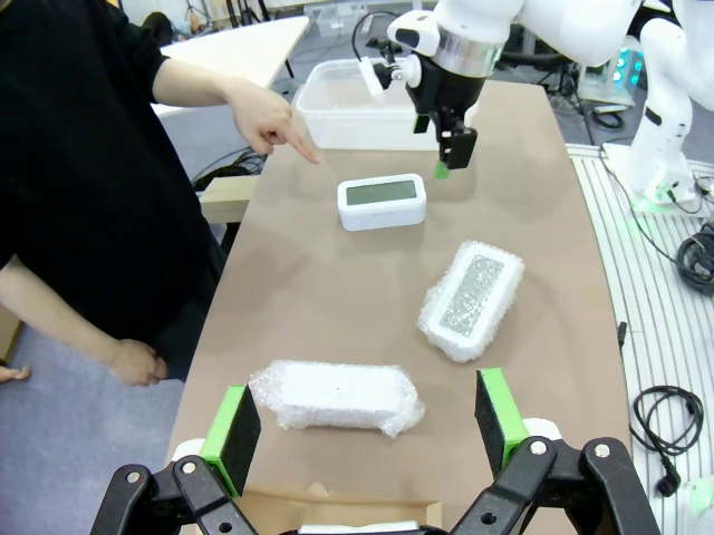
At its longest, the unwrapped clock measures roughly 14 cm.
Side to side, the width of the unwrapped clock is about 8 cm.
